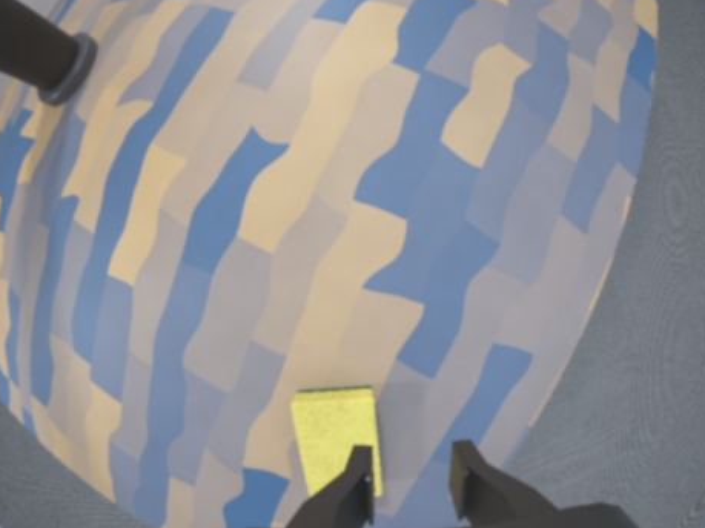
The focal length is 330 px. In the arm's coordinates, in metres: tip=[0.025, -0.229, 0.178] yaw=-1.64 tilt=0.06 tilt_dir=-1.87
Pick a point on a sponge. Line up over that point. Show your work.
Sponge: pixel (334, 432)
Where the gripper would land: (388, 370)
Gap right in the picture ≈ -0.042 m
Gap up in the picture ≈ -0.036 m
Picture right, in the arm's axes = (cos(yaw), sin(yaw)) = (cos(-1.64), sin(-1.64)) = (-0.069, -0.998)
Picture up, in the arm's axes = (-sin(yaw), cos(yaw)) = (0.998, -0.069)
Move = gap right × picture right + gap up × picture up = -0.042 × (-0.069, -0.998) + (-0.036) × (0.998, -0.069) = (-0.033, 0.044) m
New position = tip + move = (0.025, -0.229) + (-0.033, 0.044) = (-0.008, -0.185) m
Length of the move = √((-0.033)² + 0.044²) = 0.055 m
Lined up already (within 0.02 m)? 0.055 ≥ 0.02, so no
